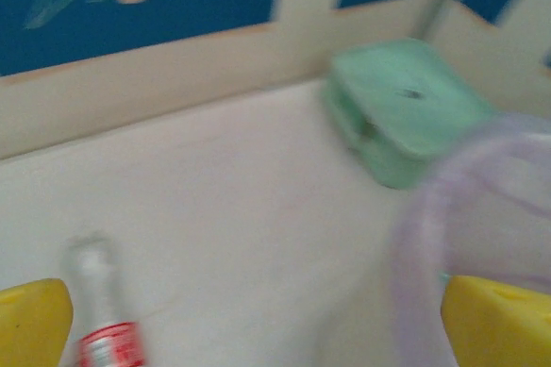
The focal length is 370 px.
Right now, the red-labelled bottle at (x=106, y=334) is 35 centimeters from the gripper tips.
